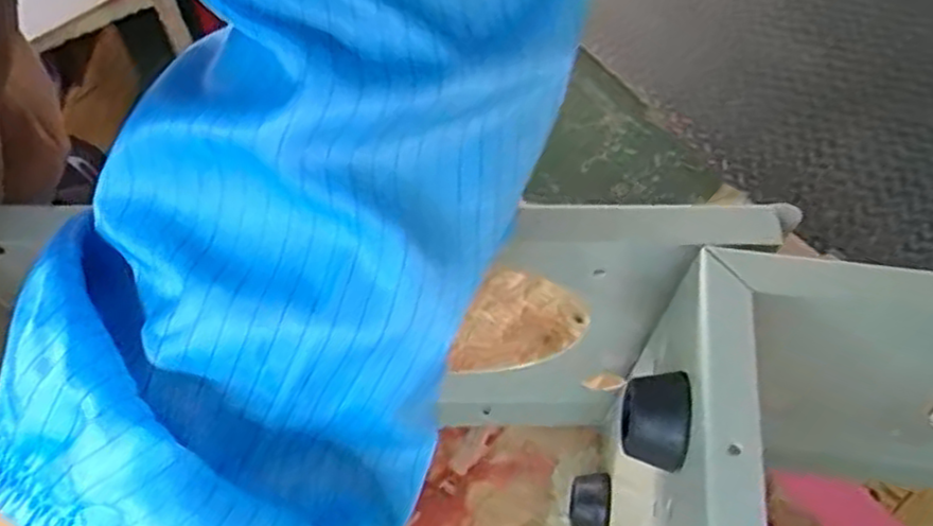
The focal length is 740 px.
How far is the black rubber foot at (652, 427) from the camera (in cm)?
23.2
